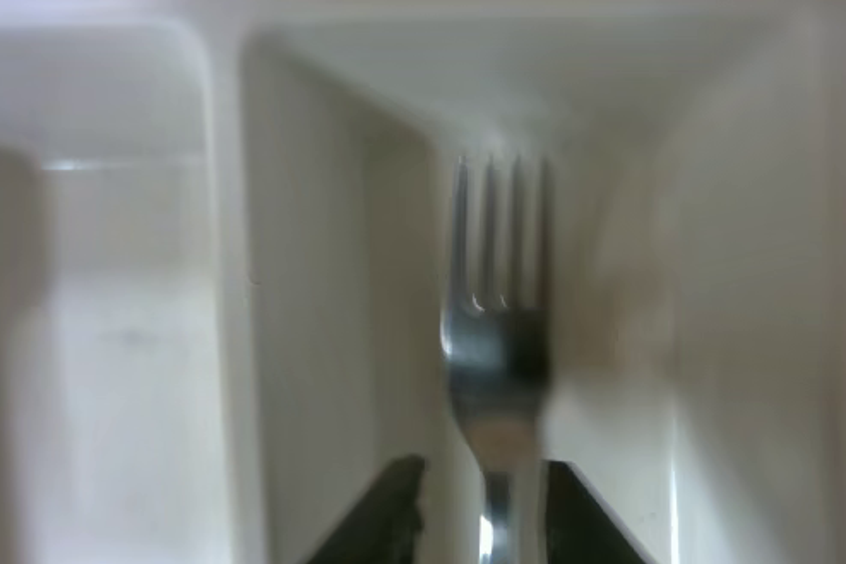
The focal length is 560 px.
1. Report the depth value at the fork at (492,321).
13.2 cm from the camera.
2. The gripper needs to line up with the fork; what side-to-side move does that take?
0.4 cm right to line up with the fork.
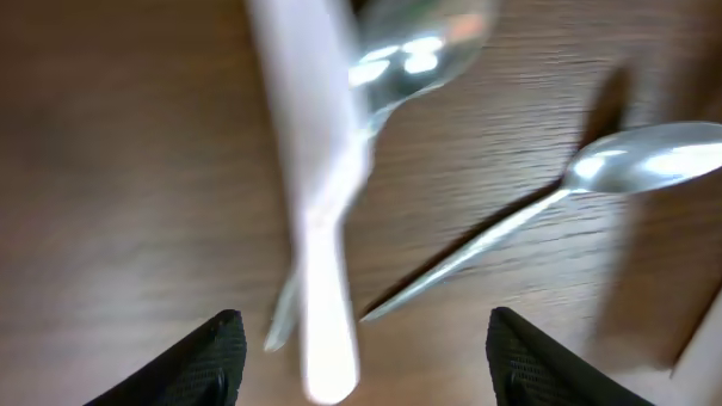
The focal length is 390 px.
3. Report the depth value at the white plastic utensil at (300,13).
9.1 cm from the camera.
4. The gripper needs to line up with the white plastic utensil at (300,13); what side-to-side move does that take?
1.5 cm left to line up with the white plastic utensil at (300,13).
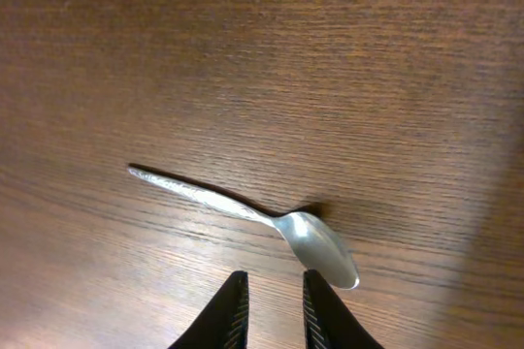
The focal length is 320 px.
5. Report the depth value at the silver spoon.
14.3 cm from the camera.
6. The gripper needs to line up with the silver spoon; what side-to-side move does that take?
1.7 cm right to line up with the silver spoon.
